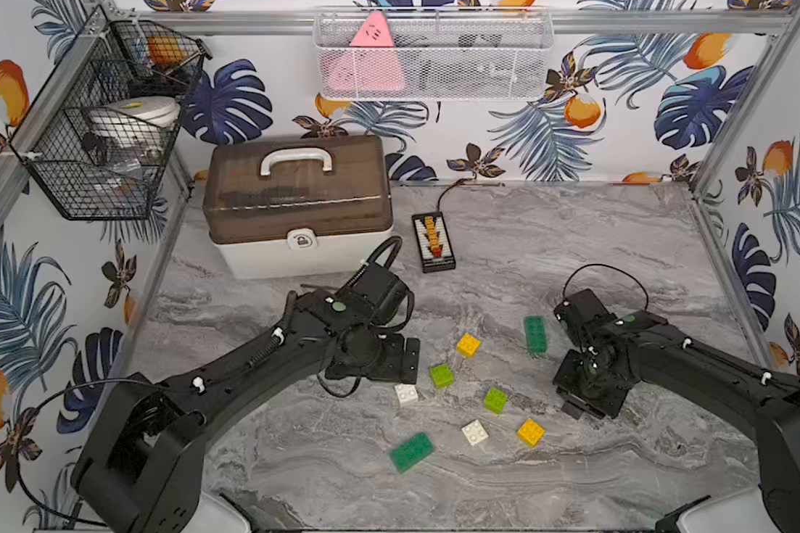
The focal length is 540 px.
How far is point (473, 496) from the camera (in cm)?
82.2
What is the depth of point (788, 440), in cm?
44.6
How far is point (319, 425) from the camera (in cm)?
88.7
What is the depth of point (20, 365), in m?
0.76
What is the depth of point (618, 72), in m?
1.04
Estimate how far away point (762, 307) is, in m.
1.06
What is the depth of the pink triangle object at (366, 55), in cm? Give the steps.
True size ≈ 12.7 cm
Endpoints: (366, 16), (366, 94)
Size in the image = 94 - 16 = 78 px
Distance = focal length · true size / size in the image = 540 · 12.7 / 78 = 87.9 cm
